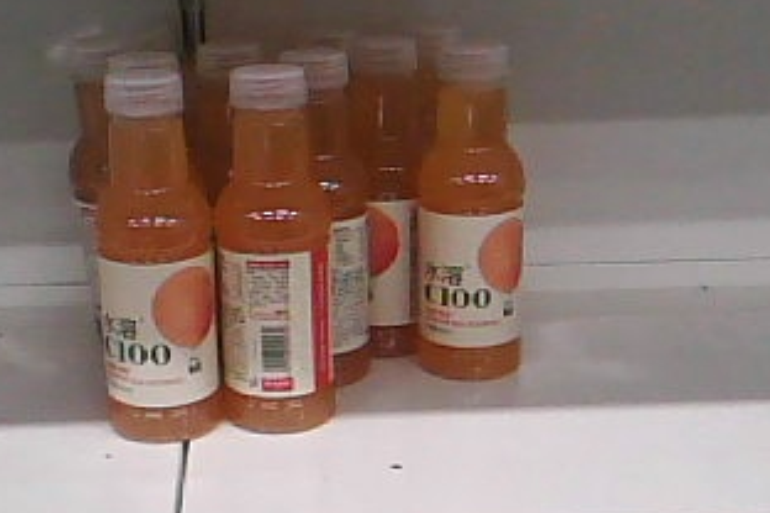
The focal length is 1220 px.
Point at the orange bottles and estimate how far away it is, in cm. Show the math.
Pixel: (233, 250)
Edge pixels: (265, 62), (281, 432)
Span in the image = √((281 − 265)² + (432 − 62)²) = 370 px
Physical span ≈ 19.9 cm
Distance = focal length × physical span / span in the image = 1220 × 19.9 / 370 = 65.6 cm
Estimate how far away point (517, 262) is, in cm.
72.7
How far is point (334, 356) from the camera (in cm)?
72.2
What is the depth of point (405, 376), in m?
0.748
